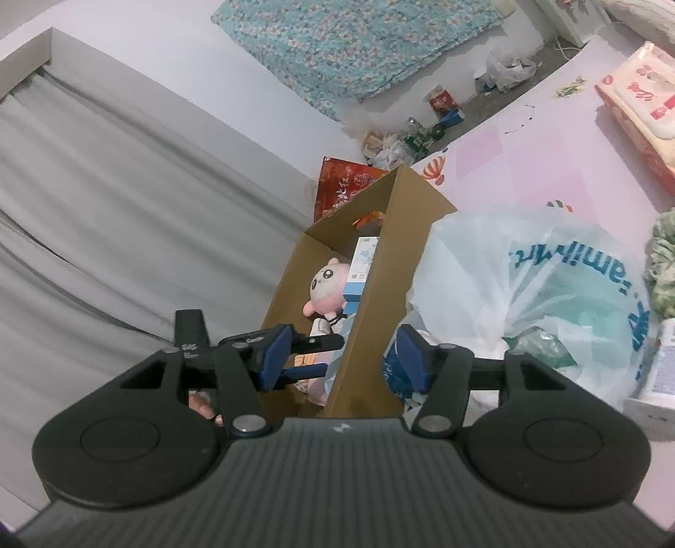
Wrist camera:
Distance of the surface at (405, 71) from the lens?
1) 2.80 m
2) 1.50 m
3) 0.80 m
2
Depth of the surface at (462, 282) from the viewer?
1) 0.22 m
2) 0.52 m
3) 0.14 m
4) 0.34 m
1
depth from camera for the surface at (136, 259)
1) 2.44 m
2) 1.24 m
2
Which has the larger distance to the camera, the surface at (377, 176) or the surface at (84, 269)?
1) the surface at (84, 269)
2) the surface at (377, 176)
2
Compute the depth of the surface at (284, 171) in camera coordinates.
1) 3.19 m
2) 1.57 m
2
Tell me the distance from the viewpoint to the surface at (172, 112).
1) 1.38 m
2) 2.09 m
1
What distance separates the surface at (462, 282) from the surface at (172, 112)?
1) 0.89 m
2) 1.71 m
2
